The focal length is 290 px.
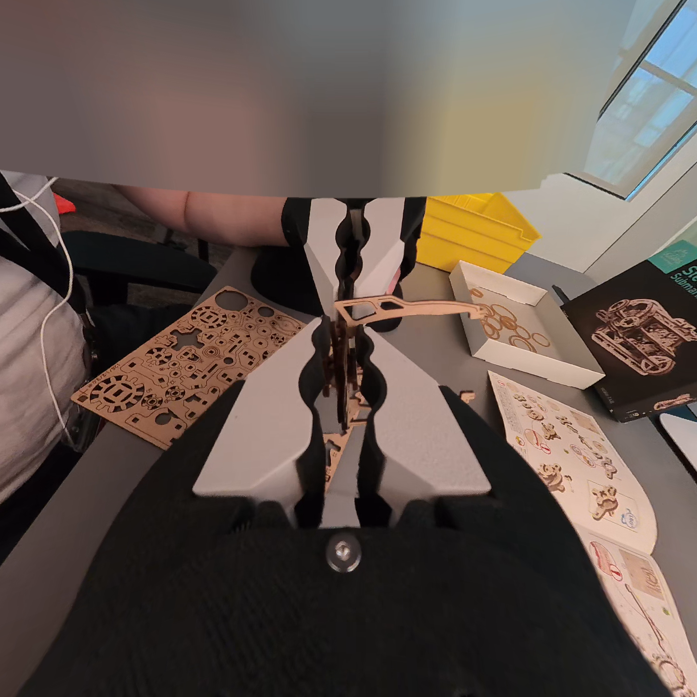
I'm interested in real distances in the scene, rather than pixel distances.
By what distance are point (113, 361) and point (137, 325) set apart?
0.06 metres

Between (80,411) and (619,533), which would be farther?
(80,411)

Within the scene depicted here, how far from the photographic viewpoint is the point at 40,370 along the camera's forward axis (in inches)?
9.27

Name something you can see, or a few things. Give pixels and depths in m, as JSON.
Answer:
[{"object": "small dark wooden assembly", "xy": [341, 362], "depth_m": 0.138}]

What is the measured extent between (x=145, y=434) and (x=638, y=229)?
12.726ft

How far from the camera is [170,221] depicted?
1.180ft

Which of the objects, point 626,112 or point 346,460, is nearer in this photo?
point 346,460

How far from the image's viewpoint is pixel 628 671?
0.135 ft

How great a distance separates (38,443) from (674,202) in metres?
3.91

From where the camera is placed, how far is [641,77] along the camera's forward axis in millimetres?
2105

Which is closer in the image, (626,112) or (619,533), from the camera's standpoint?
(619,533)

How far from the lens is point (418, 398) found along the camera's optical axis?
0.290 ft

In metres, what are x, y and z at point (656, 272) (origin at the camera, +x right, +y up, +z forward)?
(0.406, 0.101, 0.386)

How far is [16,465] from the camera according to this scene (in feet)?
0.75

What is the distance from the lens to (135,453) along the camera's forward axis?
0.19 m

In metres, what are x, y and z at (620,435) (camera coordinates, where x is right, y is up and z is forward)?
(0.325, -0.103, 0.349)

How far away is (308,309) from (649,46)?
11.048 ft

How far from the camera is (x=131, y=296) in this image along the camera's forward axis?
1.11 meters
